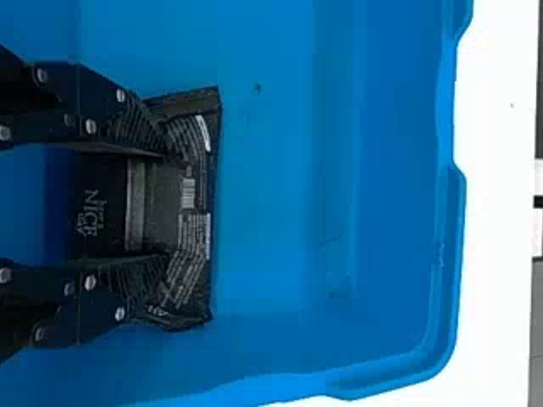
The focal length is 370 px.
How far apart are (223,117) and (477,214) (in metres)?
0.232

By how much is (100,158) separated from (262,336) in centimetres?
13.1

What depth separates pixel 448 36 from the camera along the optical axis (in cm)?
20.9

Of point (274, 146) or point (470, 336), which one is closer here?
point (274, 146)

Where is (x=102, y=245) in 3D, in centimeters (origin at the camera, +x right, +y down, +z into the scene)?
(-8.5, 2.1, 18.8)

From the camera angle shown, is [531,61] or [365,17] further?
[531,61]

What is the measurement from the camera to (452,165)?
211 millimetres

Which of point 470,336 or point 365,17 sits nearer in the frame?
point 365,17

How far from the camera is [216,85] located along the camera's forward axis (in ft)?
0.741

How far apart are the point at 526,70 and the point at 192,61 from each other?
11.95 inches

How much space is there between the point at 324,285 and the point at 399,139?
0.111 metres

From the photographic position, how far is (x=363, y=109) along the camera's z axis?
261mm

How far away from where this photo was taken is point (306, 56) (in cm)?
24.7

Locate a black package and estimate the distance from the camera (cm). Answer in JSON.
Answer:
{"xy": [195, 192], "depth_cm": 20.0}

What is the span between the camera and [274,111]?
0.790 feet

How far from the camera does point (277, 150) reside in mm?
243

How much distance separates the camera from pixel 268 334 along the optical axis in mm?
217

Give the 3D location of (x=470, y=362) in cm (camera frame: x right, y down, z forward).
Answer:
(17.4, 13.9, 31.4)
